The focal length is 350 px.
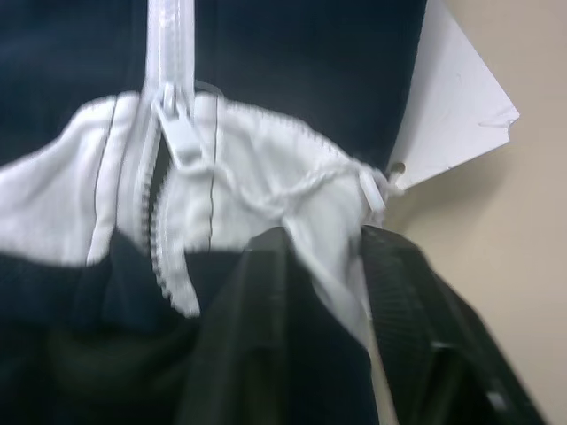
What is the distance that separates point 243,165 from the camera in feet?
0.34

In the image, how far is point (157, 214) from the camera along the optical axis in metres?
0.10

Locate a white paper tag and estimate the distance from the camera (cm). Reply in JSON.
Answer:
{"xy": [447, 106], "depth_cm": 12.0}

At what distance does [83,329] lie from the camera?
0.10m

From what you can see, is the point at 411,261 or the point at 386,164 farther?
the point at 386,164

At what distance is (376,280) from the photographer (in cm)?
8.4

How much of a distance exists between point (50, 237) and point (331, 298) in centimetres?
8.1

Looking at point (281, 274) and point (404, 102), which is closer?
point (281, 274)

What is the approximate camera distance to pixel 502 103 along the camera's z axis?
0.380 feet

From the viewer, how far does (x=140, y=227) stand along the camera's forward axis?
0.325 ft

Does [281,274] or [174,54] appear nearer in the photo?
[281,274]

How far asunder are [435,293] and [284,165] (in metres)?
0.06

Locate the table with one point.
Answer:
(523, 249)

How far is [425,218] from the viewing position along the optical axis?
0.441 feet

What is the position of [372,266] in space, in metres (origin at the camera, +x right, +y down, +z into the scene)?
(0.022, 0.013, 0.087)

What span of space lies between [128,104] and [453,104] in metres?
0.11

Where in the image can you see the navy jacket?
(292, 72)

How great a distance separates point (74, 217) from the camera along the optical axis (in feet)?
0.33

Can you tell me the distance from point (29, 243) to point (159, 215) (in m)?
0.04

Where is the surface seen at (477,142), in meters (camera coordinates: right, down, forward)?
(0.065, -0.024, 0.116)
